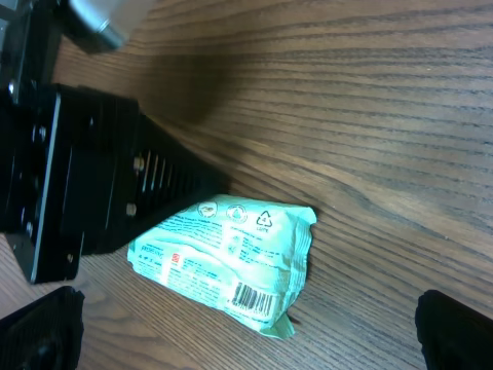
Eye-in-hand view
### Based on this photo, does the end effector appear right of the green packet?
Yes

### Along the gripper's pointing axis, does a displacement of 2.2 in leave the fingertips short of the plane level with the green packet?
Yes

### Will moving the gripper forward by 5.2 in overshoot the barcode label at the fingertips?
Yes

